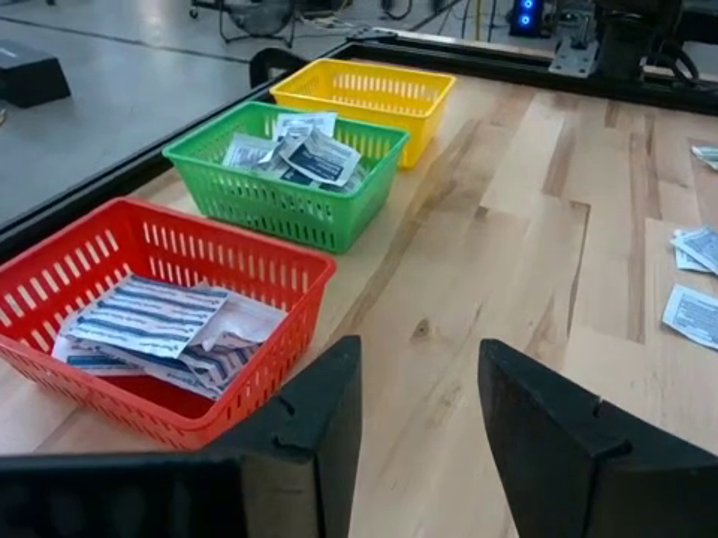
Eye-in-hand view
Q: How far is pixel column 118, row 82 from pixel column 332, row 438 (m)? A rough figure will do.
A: 3.55 meters
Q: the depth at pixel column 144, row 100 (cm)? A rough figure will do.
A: 285 centimeters
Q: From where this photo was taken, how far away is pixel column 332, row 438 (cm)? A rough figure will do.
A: 7 centimeters
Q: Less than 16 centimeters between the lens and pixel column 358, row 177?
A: no
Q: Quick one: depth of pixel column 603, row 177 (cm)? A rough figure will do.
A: 44 centimeters
